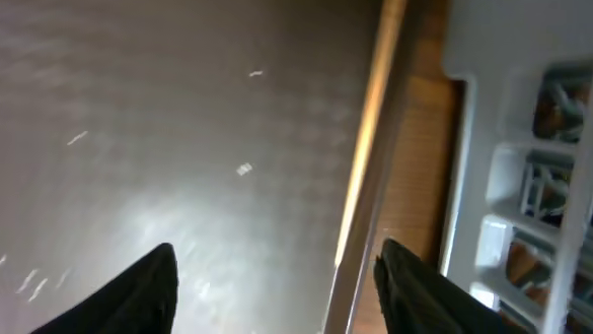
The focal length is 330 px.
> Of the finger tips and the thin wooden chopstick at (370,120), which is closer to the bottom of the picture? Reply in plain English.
The finger tips are closer to the bottom edge than the thin wooden chopstick at (370,120).
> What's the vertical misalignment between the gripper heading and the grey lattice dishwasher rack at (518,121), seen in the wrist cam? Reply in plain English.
The gripper's vertical error to the grey lattice dishwasher rack at (518,121), expressed in its own frame, is 1.5 cm up.
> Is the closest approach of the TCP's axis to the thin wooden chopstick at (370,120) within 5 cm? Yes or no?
No.
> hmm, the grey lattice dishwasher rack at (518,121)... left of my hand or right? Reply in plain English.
To reach the grey lattice dishwasher rack at (518,121), the hand has to go right.
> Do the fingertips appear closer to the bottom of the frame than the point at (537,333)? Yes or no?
No.
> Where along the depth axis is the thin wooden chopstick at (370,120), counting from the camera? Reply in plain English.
As far as I can tell, the thin wooden chopstick at (370,120) is 21.9 cm from the camera.
